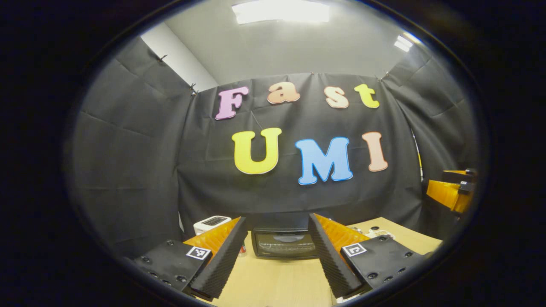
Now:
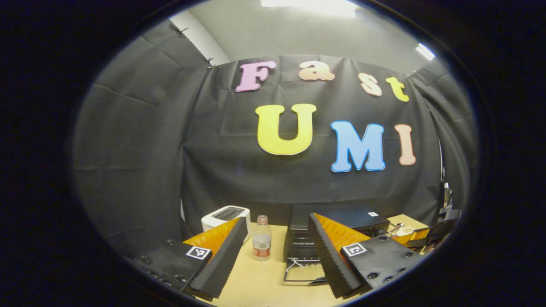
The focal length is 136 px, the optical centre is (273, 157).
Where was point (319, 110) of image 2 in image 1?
[285, 132]
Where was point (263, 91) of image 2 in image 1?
[238, 117]
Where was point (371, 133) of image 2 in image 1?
[335, 147]
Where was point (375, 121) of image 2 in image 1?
[340, 134]
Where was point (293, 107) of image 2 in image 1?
[262, 132]
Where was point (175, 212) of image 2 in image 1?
[175, 222]
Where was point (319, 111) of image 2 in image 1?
[285, 132]
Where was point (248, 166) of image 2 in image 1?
[229, 184]
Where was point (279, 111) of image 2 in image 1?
[251, 137]
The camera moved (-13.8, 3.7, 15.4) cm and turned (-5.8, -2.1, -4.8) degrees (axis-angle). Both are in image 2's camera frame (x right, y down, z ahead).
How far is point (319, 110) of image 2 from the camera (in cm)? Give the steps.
Same point in image 1: (285, 132)
Lens distortion: too large to triangulate
Estimated depth ≈ 73.8 cm
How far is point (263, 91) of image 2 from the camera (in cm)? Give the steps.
Same point in image 1: (238, 117)
Lens distortion: too large to triangulate
Estimated depth ≈ 81.1 cm
